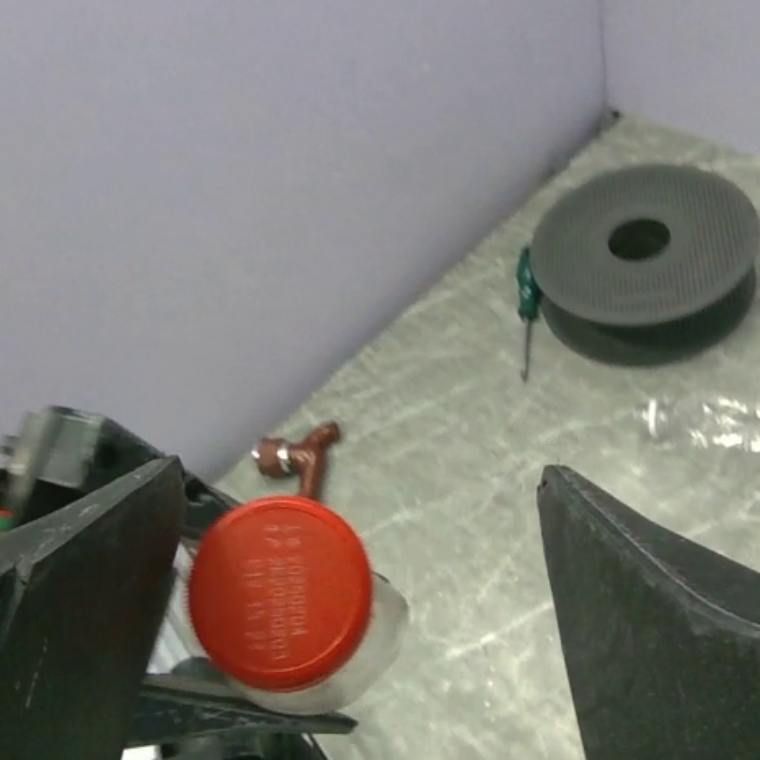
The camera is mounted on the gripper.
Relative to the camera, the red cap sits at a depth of 147 mm.
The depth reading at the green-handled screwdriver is 713 mm.
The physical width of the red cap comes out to 38 mm.
